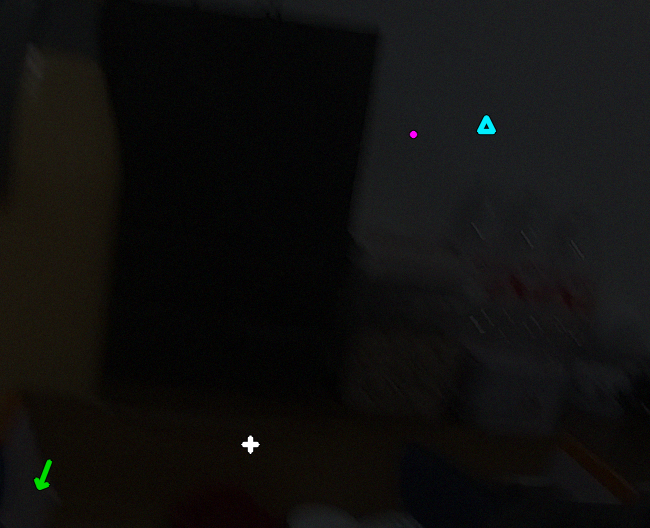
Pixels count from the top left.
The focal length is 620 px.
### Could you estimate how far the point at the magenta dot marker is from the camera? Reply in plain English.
I'd estimate 63.1 centimeters.

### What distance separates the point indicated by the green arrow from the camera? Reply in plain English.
Roughly 27.1 centimeters from the viewpoint.

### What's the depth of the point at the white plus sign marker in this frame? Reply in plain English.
That's 31.1 centimeters.

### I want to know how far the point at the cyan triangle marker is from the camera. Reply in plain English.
I'd say 64.4 centimeters.

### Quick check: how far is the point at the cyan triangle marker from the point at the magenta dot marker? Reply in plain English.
About 8.6 centimeters, straight-line.

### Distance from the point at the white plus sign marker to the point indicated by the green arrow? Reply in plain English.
Somewhere around 11.2 centimeters.

